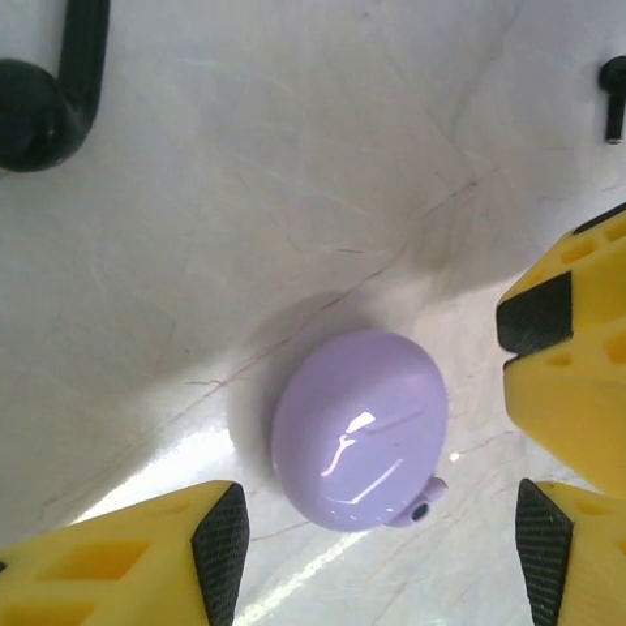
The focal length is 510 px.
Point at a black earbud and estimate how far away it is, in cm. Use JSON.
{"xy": [622, 72], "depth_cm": 19.6}
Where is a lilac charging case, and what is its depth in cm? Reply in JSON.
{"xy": [361, 411], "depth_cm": 11.4}
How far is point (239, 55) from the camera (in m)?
0.102
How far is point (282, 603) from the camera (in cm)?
13.2
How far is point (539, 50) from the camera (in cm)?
17.1
